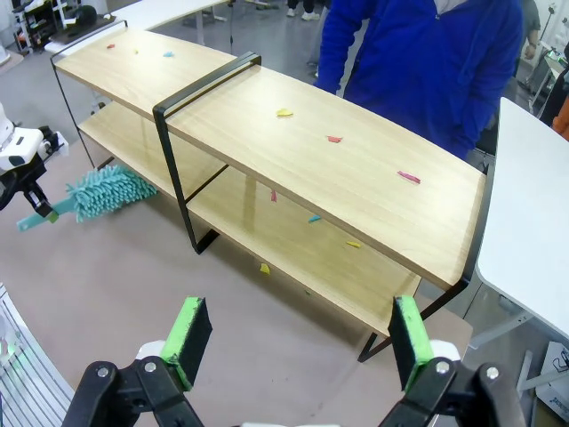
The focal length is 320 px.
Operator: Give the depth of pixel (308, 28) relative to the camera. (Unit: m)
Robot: 3.20 m.
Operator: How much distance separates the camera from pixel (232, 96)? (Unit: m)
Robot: 0.43 m.
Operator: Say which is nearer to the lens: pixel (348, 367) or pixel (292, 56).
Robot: Pixel (348, 367).
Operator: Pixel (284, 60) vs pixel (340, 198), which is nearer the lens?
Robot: Pixel (340, 198).
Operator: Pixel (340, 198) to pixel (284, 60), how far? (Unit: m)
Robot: 2.71 m.
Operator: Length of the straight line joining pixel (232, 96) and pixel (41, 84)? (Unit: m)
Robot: 3.70 m.
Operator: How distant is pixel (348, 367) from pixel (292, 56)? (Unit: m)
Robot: 2.80 m.
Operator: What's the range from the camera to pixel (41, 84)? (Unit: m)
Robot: 2.62 m.
